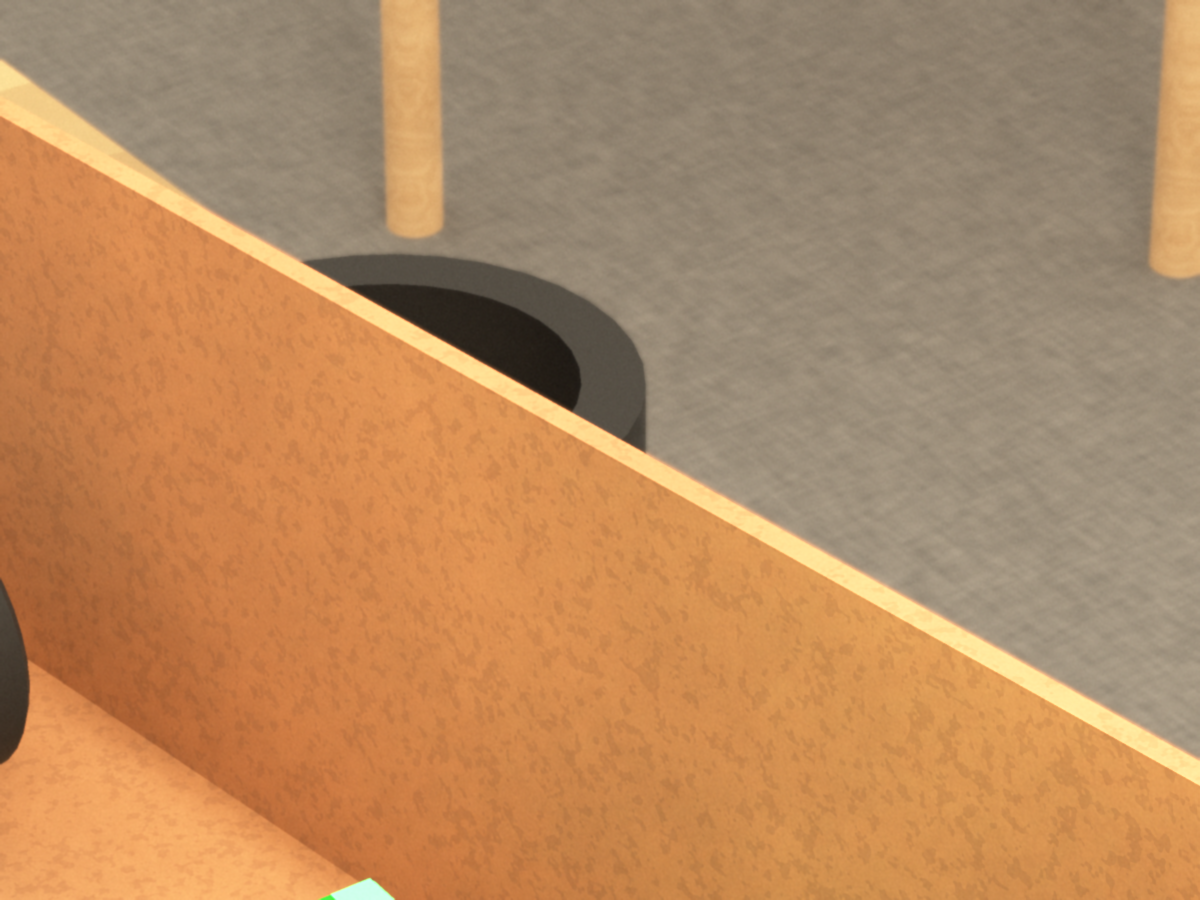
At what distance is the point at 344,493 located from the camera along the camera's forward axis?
81.7cm

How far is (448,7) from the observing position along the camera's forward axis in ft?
8.68

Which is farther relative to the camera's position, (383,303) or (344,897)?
(383,303)

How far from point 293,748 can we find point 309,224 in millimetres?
1588

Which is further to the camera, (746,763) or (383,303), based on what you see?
(383,303)

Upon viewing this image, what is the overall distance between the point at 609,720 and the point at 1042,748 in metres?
0.10

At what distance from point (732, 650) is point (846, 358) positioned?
5.166 feet

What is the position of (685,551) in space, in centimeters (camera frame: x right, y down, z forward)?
(1.3, 1.6, 75.1)

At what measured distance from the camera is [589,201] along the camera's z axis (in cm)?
245.6

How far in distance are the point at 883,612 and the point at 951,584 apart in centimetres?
143.6

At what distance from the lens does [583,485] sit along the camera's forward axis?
76.5cm

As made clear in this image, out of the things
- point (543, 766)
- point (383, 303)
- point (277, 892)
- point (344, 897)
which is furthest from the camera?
point (383, 303)

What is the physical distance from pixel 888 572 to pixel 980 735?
1.45m

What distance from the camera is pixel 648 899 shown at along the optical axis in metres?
0.79

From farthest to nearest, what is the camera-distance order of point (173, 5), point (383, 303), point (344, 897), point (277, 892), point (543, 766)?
point (173, 5)
point (383, 303)
point (277, 892)
point (543, 766)
point (344, 897)

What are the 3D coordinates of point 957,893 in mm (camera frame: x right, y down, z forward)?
(54, 67, 731)

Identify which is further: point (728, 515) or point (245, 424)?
point (245, 424)

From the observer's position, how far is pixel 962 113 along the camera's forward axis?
99.91 inches

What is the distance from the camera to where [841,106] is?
2.54m

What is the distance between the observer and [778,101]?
8.365ft

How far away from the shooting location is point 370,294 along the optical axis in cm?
95.1

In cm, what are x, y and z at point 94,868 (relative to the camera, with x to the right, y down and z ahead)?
(-9.0, 7.4, 86.2)
